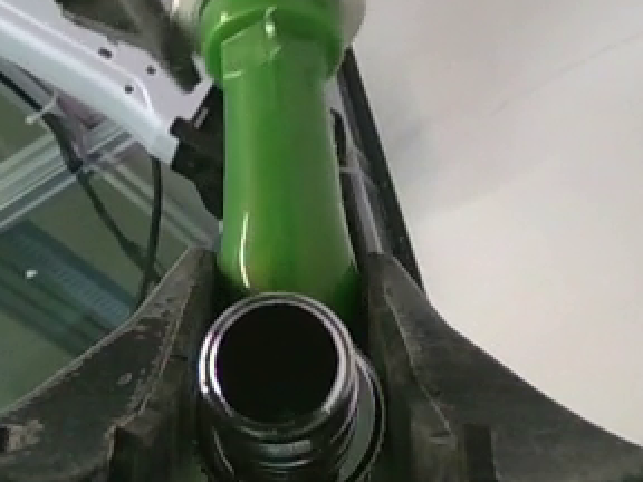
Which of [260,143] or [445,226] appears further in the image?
[445,226]

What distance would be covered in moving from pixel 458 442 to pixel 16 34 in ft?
1.650

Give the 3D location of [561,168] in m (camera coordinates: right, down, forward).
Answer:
(0.154, -0.047, 0.564)

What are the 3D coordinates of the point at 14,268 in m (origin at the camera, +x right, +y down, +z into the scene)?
(-0.382, 0.034, 1.081)

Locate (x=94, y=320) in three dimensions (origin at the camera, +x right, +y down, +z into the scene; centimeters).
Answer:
(-30.5, 10.5, 117.8)

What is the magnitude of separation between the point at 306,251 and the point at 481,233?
456 millimetres

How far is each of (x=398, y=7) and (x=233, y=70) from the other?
630 millimetres

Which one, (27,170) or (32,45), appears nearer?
(32,45)

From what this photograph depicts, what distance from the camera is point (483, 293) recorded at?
546mm

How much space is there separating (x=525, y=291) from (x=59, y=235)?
2.251ft

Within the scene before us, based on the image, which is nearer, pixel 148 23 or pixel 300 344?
pixel 300 344

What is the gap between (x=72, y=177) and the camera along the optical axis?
0.920 metres

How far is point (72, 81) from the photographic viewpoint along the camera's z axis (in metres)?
0.534

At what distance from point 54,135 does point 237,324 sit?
850mm

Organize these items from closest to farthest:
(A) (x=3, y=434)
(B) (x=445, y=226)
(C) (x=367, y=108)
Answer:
1. (A) (x=3, y=434)
2. (B) (x=445, y=226)
3. (C) (x=367, y=108)

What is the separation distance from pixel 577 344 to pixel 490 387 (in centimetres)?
42.4

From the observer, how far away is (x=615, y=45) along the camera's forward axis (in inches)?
23.33

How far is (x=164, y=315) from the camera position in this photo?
11.1 cm

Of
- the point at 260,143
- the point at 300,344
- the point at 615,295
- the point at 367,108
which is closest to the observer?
the point at 300,344

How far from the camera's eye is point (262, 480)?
0.104 metres

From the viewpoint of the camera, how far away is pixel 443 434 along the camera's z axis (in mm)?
77

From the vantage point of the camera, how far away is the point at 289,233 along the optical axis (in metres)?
0.129

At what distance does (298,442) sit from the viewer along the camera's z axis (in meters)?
0.101
